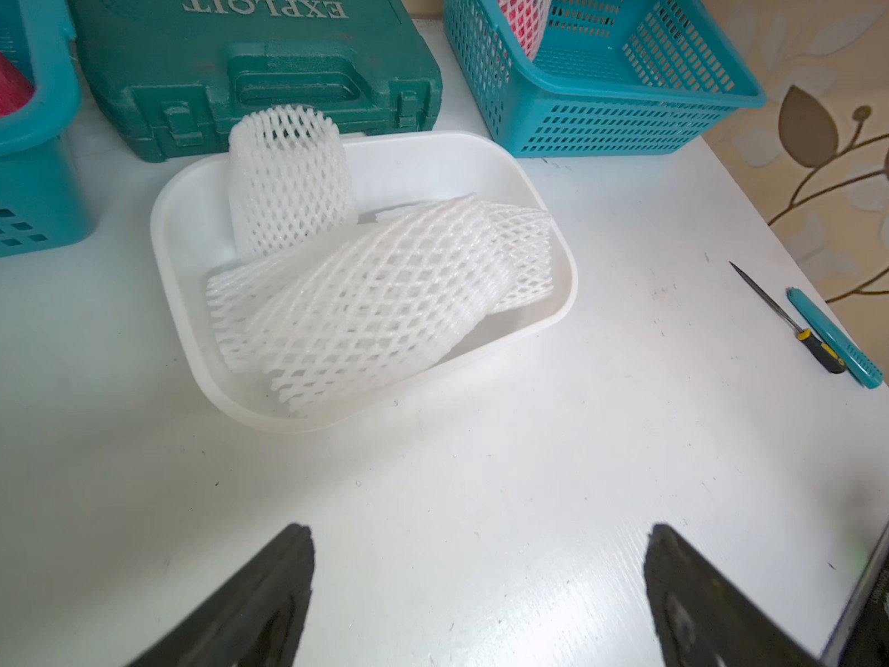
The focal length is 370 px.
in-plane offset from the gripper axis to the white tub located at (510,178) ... right by 2.4cm, then up by 5.5cm
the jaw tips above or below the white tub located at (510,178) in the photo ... below
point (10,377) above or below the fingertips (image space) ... above
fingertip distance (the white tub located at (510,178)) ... 26.2cm
